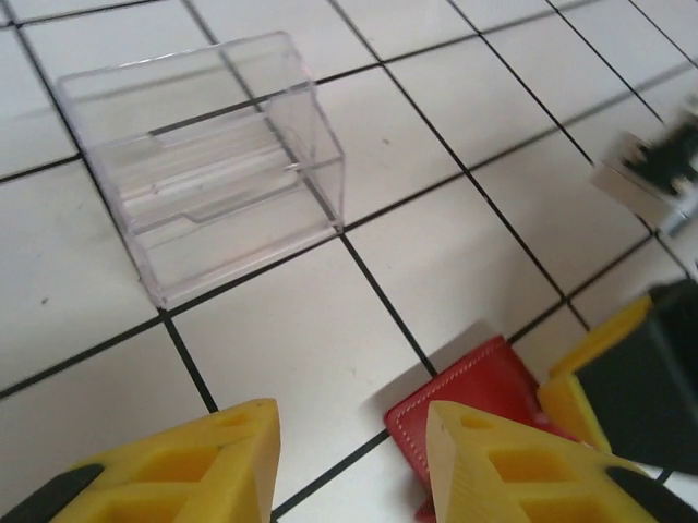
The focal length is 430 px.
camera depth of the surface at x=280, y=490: 18.2 centimetres
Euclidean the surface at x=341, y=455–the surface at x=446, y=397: 5.5 centimetres
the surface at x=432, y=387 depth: 20.1 centimetres
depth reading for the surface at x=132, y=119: 24.0 centimetres
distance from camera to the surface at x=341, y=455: 19.4 centimetres
